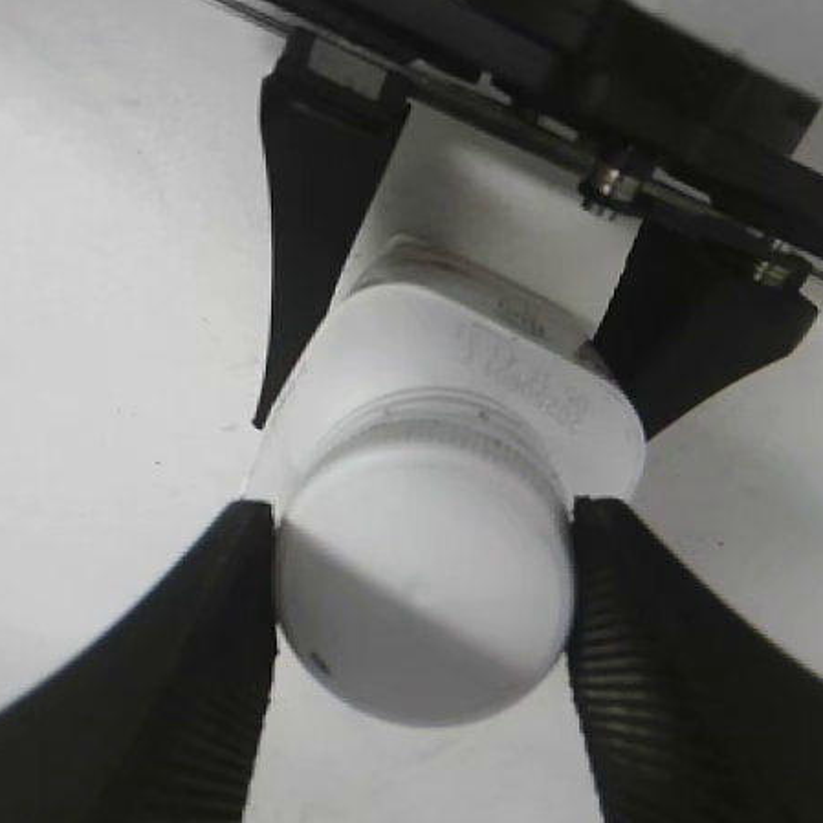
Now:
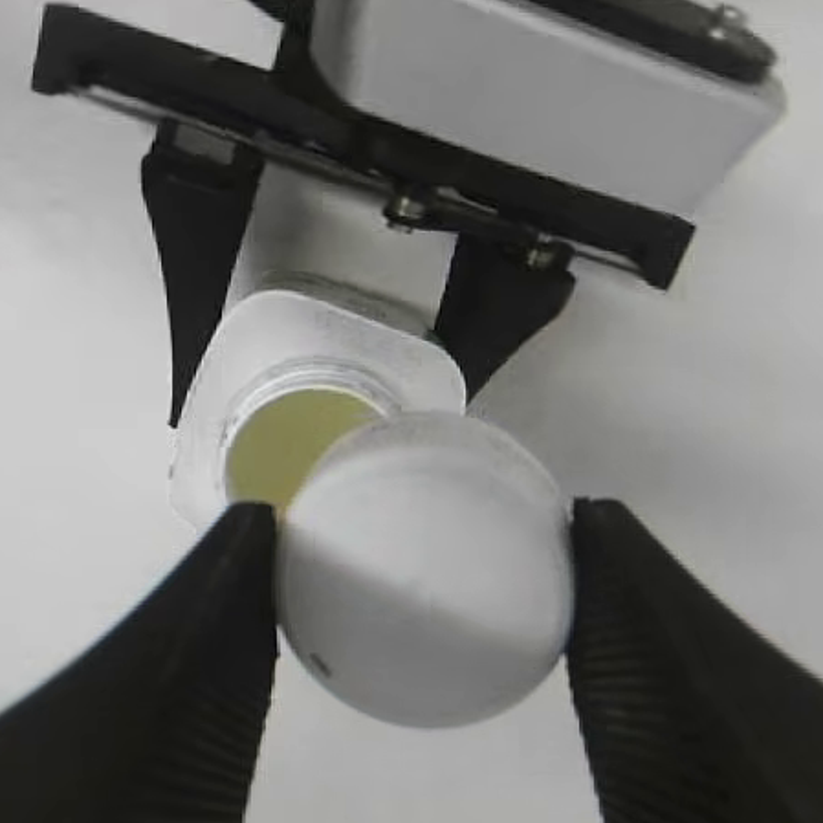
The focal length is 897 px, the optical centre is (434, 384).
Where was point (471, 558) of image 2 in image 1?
moved
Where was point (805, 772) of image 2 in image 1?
on the gripper
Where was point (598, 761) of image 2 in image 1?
on the gripper
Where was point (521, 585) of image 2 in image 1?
moved
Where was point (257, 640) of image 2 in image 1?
on the gripper
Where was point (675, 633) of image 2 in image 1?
on the gripper
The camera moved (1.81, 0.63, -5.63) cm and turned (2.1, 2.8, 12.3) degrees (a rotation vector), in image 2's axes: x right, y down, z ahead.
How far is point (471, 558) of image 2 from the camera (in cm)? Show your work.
In image 1: it moved, so can't triangulate
Estimated depth ≈ 11.4 cm
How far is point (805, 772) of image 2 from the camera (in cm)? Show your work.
In image 1: it moves with the camera, so can't triangulate
Estimated depth ≈ 6.4 cm
